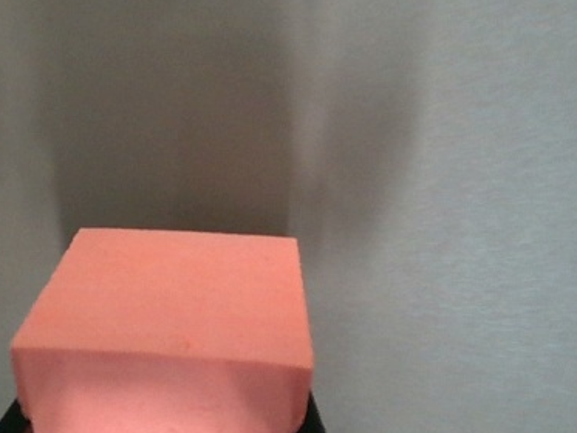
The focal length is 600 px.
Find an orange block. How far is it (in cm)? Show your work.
Pixel: (163, 350)
Opposite edges: (19, 394), (307, 394)
Size in pixels = 307 - 19 = 288 px
Real size ≈ 5.8 cm
Distance from the camera = focal length * real size / size in pixels = 600 * 5.8 / 288 = 12.1 cm
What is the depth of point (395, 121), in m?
0.162
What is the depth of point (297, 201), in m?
0.175
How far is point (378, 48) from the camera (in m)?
0.158
